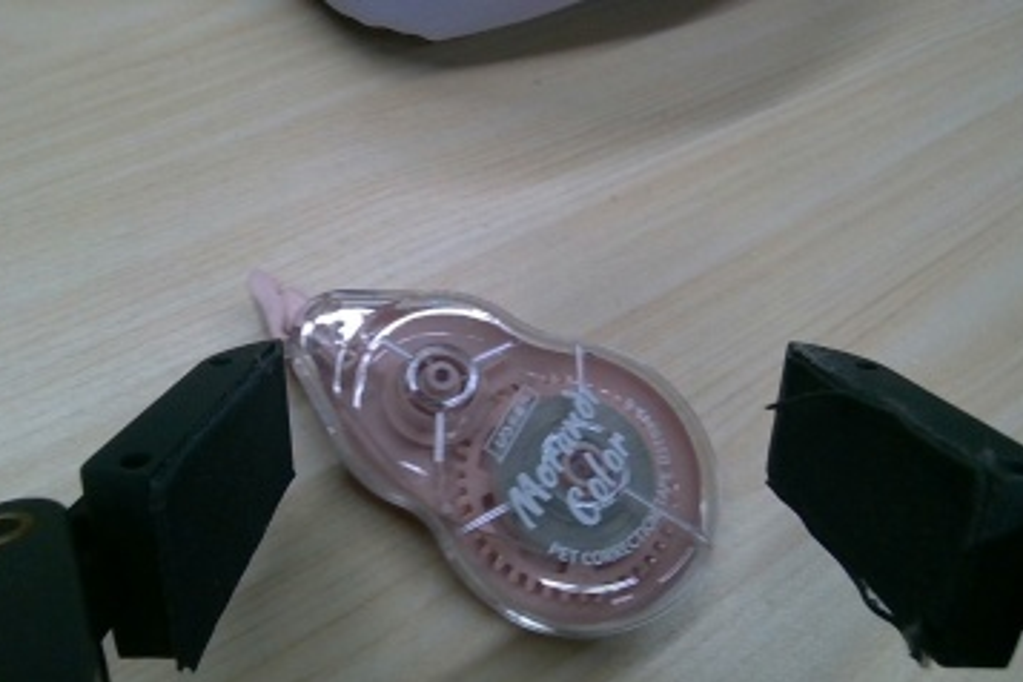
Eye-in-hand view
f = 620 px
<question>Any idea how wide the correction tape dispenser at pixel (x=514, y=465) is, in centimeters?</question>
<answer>4.3 centimeters.</answer>
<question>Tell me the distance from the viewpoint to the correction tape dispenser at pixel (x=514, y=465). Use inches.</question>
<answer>4.3 inches.</answer>
